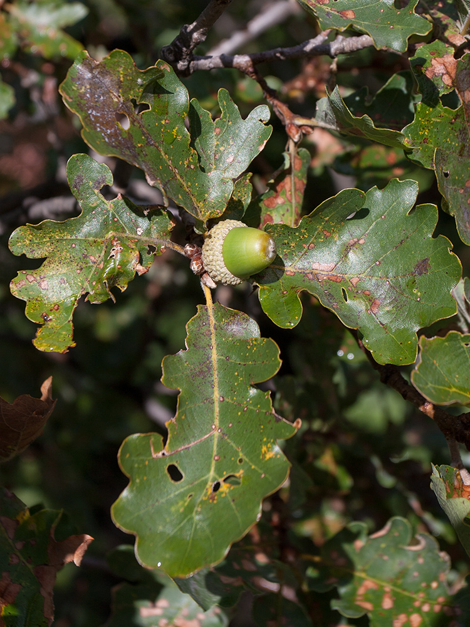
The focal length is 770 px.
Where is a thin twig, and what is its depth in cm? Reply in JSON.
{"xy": [284, 53], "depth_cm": 23.9}
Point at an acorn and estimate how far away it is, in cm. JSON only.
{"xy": [236, 252], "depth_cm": 20.6}
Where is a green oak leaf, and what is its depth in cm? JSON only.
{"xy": [205, 448], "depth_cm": 20.4}
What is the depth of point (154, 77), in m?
0.206
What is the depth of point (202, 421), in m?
0.206
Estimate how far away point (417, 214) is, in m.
0.217
